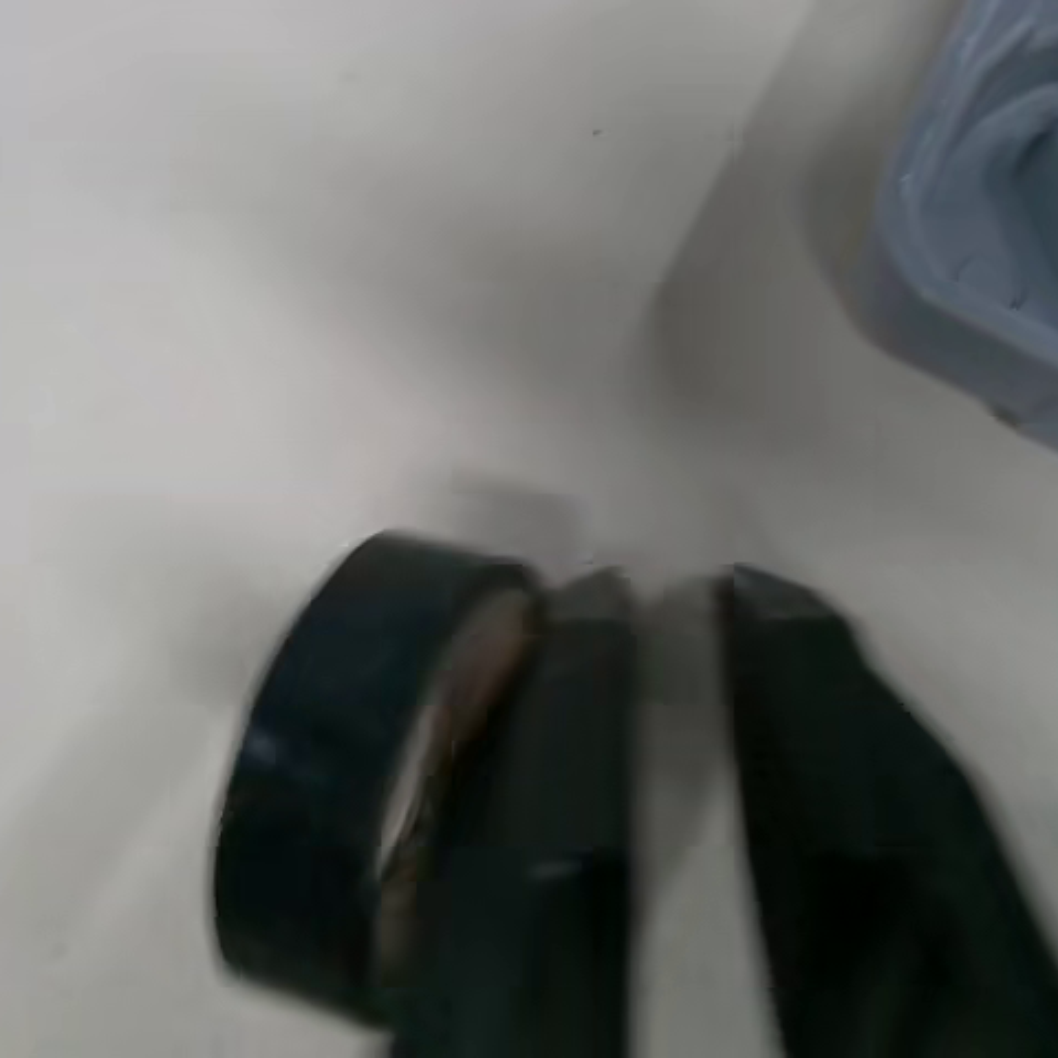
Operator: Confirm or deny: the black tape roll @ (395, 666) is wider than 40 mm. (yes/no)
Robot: no
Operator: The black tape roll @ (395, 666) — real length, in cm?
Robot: 4.1 cm
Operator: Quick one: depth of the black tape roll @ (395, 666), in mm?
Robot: 72 mm
